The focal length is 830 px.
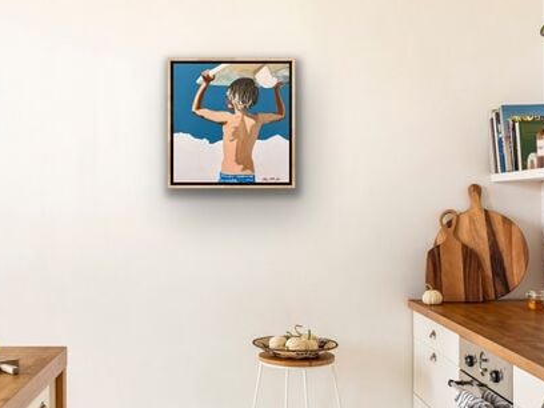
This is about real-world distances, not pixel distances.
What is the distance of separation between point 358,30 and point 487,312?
148 cm

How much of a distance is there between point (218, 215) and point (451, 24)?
1468mm

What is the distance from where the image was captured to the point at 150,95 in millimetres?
4016

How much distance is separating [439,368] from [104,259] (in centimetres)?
163

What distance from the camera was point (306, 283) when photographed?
13.3 ft

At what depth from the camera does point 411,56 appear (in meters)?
4.09

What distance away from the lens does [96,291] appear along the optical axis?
13.1ft

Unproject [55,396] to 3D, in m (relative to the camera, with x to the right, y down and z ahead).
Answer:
(-0.72, 0.64, 2.73)

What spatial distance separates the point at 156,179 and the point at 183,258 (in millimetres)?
402

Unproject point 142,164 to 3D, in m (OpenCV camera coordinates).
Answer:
(-0.63, -0.19, 4.01)

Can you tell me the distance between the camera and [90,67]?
401 centimetres

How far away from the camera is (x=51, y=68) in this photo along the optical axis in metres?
4.00

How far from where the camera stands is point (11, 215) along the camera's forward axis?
3.97m

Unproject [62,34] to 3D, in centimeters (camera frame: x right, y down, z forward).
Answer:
(-102, -83, 401)

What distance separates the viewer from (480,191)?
4066mm

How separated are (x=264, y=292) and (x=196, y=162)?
712 mm

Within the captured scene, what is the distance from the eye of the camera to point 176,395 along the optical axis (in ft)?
13.1

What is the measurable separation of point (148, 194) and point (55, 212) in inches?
18.1
